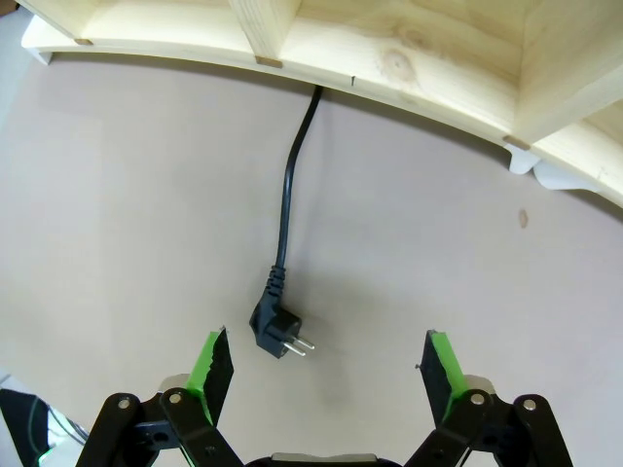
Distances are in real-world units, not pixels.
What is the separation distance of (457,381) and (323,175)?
0.703 feet

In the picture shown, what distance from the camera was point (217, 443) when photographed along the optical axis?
7.6 cm

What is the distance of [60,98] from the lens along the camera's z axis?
12.05 inches

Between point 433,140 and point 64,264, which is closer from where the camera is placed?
point 433,140

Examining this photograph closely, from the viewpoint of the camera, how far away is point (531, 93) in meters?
0.18

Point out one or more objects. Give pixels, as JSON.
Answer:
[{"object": "cable", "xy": [287, 186]}]

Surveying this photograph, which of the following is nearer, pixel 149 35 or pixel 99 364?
pixel 149 35

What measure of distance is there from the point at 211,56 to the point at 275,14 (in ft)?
0.27

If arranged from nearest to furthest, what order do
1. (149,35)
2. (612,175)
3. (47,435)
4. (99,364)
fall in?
(612,175) < (149,35) < (99,364) < (47,435)

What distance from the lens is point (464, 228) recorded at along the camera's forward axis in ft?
0.91

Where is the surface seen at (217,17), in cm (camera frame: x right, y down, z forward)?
(-7.2, -16.9, 22.3)

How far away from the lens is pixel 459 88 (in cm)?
20.8

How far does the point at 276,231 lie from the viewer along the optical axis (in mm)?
287

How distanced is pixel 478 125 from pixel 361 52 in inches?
3.69

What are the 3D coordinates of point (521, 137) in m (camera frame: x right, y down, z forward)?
(0.142, -0.070, 0.204)

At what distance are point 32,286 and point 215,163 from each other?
26.0 centimetres

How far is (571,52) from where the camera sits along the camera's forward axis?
5.25 inches

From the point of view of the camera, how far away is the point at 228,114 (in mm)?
291
